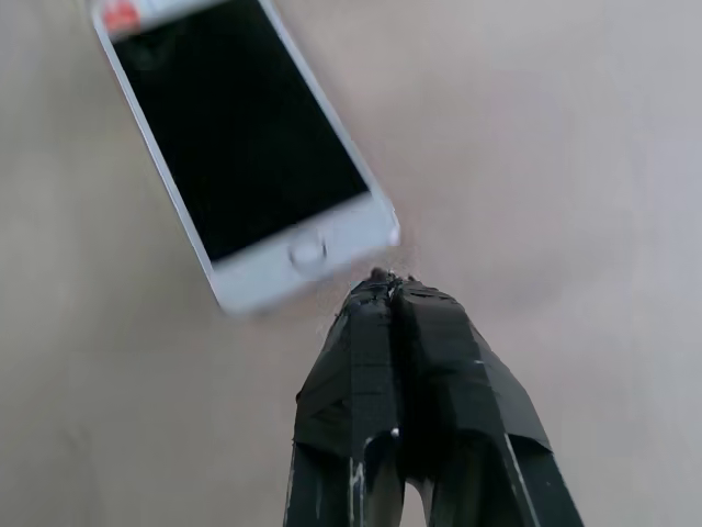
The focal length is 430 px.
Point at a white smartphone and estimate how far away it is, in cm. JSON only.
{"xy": [293, 225], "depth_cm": 12.8}
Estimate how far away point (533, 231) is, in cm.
13.2
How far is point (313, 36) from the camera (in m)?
0.14
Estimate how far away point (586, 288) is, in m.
0.13
